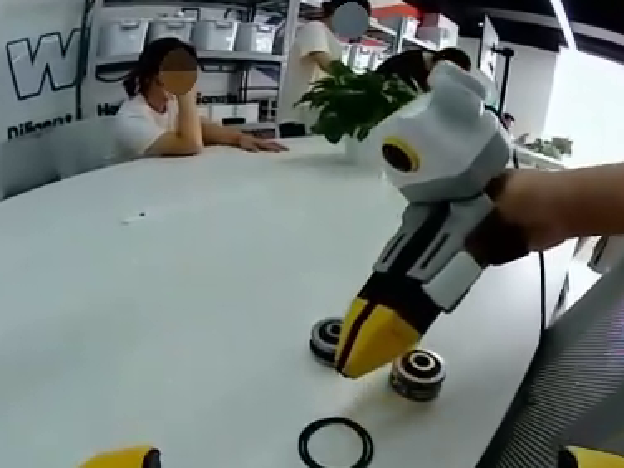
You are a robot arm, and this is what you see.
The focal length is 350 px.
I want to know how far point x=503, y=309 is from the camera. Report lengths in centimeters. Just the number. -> 33.9
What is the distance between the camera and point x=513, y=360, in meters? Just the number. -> 0.261
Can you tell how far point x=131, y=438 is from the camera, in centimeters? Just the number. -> 18.1
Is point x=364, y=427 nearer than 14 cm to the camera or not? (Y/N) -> N
